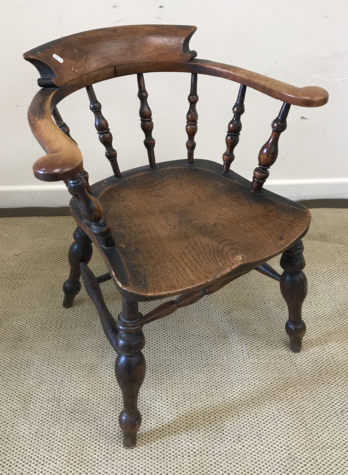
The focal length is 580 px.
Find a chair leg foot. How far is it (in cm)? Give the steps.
Location: (130, 369)
Edges: (129, 447), (130, 300)
Apparent span = √((130 - 129)² + (447 - 300)²) = 147 px
Physical span ≈ 29.9 cm
Distance = focal length × physical span / apparent span = 580 × 29.9 / 147 = 118.0 cm
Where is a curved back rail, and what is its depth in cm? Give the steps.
Location: (140, 58)
Edges: (42, 89), (327, 98)
Apparent span = √((327 - 42)² + (98 - 89)²) = 285 px
Physical span ≈ 64.0 cm
Distance = focal length × physical span / apparent span = 580 × 64.0 / 285 = 130.2 cm
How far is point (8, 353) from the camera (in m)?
1.500
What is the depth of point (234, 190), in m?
1.371
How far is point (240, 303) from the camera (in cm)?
165.6
